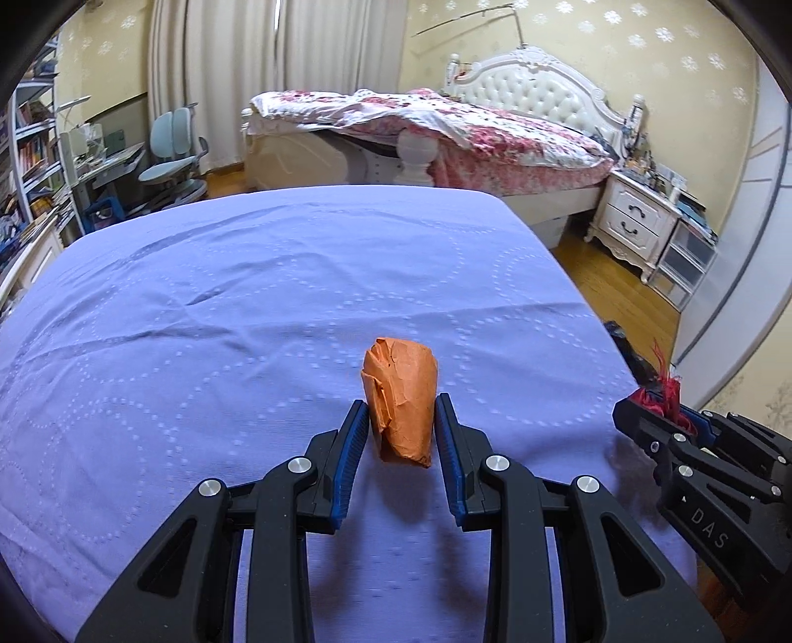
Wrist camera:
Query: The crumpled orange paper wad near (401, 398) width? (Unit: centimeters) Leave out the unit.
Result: 2.6
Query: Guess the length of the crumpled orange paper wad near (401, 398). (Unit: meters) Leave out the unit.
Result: 0.050
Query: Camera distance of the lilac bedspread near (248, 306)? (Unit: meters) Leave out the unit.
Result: 0.200
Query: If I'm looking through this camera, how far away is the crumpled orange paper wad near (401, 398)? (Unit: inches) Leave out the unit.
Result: 4.3
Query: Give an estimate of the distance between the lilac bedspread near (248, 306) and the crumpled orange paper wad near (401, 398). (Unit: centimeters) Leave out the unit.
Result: 14.8
